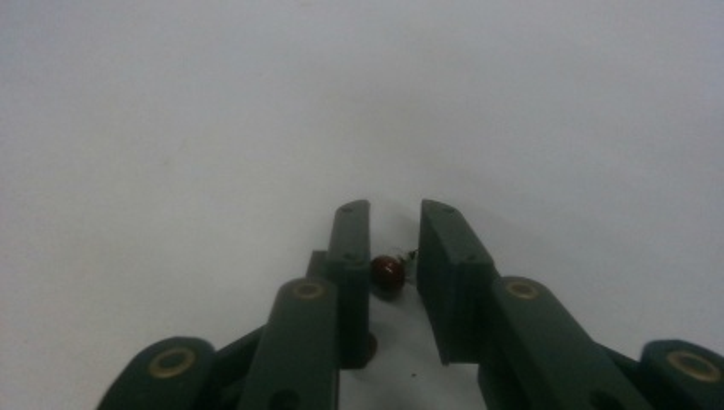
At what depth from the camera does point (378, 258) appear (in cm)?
9.3

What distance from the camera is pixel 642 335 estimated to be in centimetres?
10.3

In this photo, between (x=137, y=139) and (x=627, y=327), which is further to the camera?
(x=137, y=139)

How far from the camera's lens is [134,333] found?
0.348 feet

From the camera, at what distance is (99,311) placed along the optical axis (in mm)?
108

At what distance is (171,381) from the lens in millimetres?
53

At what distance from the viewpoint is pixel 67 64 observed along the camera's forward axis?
134 mm

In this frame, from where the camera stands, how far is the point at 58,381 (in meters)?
0.103

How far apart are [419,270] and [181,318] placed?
0.070m

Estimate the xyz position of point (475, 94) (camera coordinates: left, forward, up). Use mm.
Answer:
(-39, 126, 38)

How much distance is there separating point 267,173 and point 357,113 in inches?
1.42

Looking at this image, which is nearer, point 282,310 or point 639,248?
point 282,310

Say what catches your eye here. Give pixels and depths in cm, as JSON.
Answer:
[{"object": "tiny dark red bead", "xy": [388, 274], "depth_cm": 9.9}]

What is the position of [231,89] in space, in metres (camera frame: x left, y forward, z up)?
(0.045, 0.129, 0.041)

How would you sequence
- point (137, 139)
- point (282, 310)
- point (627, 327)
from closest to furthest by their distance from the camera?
1. point (282, 310)
2. point (627, 327)
3. point (137, 139)

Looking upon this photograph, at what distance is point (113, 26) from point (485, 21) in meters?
0.139

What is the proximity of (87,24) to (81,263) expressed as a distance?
3.62 inches

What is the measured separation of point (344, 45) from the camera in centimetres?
13.3
